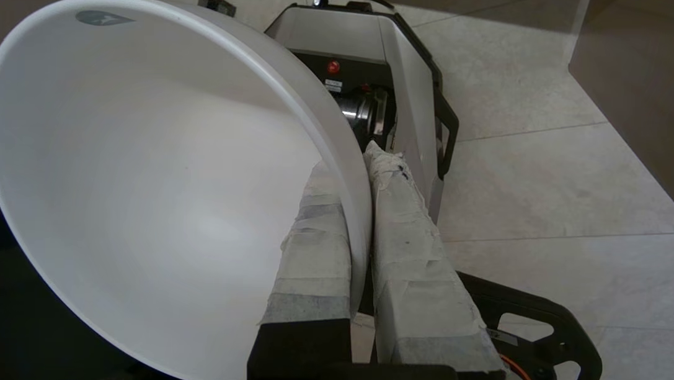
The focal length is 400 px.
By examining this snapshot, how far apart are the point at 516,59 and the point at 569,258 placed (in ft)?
2.077

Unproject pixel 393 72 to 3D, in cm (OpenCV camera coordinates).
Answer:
(12.6, -26.2, 90.1)

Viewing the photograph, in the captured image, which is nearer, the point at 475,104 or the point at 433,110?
the point at 433,110

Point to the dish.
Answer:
(142,177)

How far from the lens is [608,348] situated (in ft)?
4.409

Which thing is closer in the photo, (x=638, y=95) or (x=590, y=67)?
(x=638, y=95)

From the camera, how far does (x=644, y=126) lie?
0.509 metres

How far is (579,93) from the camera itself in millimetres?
1033

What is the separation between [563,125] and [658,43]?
0.595 meters

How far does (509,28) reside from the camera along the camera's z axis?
3.330ft

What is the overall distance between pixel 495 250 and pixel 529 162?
31.7 centimetres

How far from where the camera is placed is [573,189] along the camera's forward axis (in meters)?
1.148

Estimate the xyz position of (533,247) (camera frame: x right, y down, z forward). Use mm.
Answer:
(612, 179, 1264)

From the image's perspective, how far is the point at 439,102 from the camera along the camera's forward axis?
0.912 meters

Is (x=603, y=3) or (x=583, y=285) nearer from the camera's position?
(x=603, y=3)

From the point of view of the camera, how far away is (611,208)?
114.1cm

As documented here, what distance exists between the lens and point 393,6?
3.457 ft

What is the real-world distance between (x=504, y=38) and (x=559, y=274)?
2.460 feet
